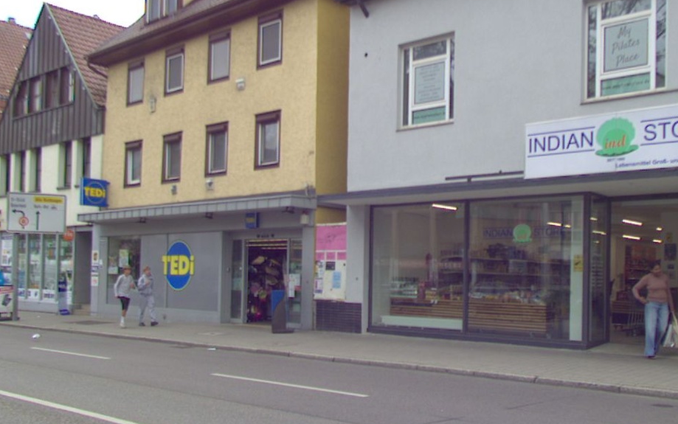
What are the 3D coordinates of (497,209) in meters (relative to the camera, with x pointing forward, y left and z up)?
(16.46, -3.58, 0.06)

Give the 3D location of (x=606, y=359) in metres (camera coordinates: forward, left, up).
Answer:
(12.33, -4.58, -2.45)

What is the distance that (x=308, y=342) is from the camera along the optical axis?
625 inches

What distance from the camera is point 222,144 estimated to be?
2185 cm

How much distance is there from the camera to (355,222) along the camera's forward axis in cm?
1770

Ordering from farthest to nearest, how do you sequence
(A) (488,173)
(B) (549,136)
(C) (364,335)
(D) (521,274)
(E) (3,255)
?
(E) (3,255) > (D) (521,274) > (C) (364,335) > (A) (488,173) > (B) (549,136)

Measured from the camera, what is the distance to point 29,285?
29.6 meters

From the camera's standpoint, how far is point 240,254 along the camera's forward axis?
2158 cm

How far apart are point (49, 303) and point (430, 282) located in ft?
52.3

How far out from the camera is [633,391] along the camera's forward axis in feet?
31.1

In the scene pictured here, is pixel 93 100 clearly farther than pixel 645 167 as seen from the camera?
Yes

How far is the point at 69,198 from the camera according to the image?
2733 cm

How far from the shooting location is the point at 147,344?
1672cm

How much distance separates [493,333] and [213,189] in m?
9.49

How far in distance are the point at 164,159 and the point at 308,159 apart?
6.54 m

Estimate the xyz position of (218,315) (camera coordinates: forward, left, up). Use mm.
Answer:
(21068, 3456, -2901)

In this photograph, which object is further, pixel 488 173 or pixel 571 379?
pixel 488 173

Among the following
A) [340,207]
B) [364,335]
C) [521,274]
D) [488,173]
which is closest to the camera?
[488,173]

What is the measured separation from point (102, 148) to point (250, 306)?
27.8 ft

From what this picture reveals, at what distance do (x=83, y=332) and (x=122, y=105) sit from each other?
29.8 ft

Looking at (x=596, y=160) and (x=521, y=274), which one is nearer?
(x=596, y=160)

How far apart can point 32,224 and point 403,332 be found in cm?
1354

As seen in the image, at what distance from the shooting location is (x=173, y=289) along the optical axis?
22.6 meters
